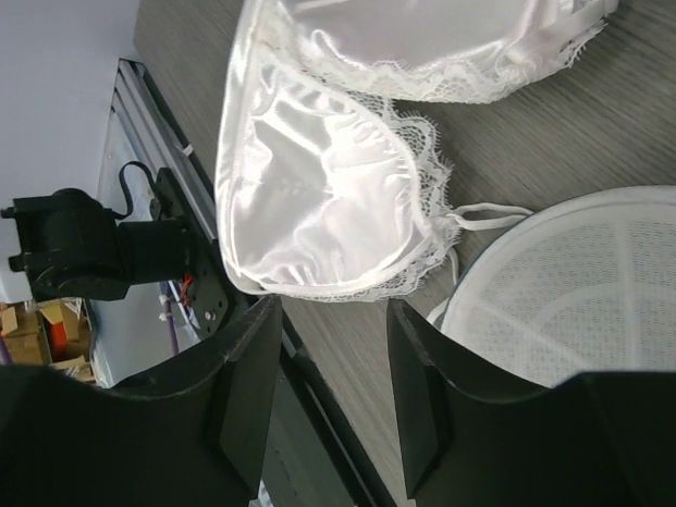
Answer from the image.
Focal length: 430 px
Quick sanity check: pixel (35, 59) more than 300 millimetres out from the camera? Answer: yes
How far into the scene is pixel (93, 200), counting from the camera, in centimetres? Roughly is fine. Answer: Around 37 centimetres.
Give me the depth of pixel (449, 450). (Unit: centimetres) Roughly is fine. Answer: Approximately 6 centimetres.
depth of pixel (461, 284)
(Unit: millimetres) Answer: It's 198 millimetres away.
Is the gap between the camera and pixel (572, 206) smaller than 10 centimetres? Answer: no
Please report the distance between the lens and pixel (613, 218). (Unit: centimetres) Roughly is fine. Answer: I'd say 15 centimetres.
